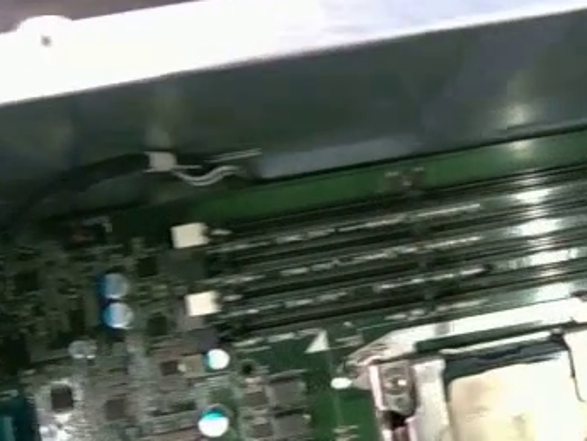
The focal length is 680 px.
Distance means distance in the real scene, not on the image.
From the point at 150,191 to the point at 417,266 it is 9 centimetres.
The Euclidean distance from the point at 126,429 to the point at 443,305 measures 11 centimetres.
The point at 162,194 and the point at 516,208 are 11 centimetres apart.
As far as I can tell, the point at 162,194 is 21 centimetres from the camera.
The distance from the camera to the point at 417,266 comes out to 21 centimetres.
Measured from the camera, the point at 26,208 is 16 centimetres away.
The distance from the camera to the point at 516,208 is 21 centimetres.
